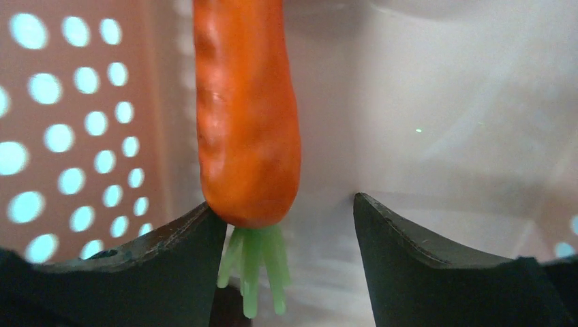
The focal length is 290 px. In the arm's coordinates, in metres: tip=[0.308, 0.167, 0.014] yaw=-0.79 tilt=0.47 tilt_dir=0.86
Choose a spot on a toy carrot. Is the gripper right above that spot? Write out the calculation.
Toy carrot: at (247, 122)
Going straight down, the gripper lands at: (290, 198)
Offset right in the image: about -0.013 m
Offset up in the image: about 0.049 m
Image right, in the arm's axes = (cos(yaw), sin(yaw)) = (cos(-0.79), sin(-0.79)) = (0.704, -0.710)
Image up, in the arm's axes = (-sin(yaw), cos(yaw)) = (0.710, 0.704)
Move = offset right * image right + offset up * image up = -0.013 * (0.704, -0.710) + 0.049 * (0.710, 0.704) = (0.026, 0.044) m
Target = tip + move = (0.308, 0.167) + (0.026, 0.044) = (0.334, 0.211) m
Distance to move = sqrt(0.026^2 + 0.044^2) = 0.051 m
Lined up (within 0.02 m)? 0.051 >= 0.02, so no
